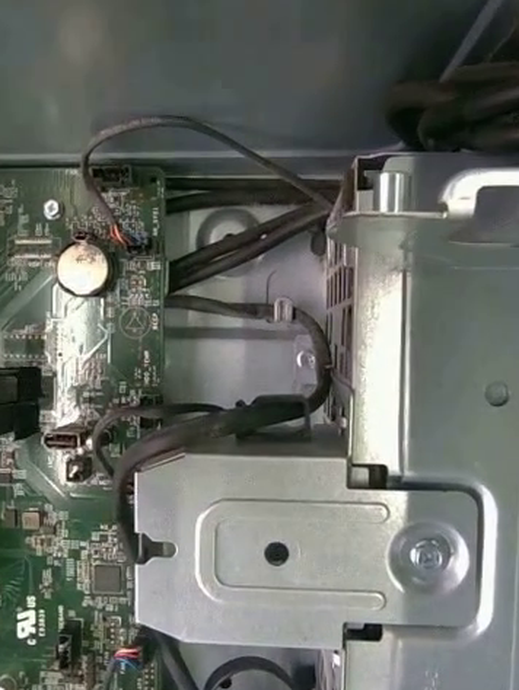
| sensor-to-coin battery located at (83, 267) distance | 221 mm |
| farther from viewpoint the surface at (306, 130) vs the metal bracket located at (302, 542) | the surface at (306, 130) |
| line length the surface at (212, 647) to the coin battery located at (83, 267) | 168 mm |
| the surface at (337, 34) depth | 133 mm |
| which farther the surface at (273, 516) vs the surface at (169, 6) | the surface at (273, 516) |
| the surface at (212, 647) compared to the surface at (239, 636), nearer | the surface at (239, 636) |
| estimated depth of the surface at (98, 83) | 158 mm |
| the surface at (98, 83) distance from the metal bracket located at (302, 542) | 134 mm |
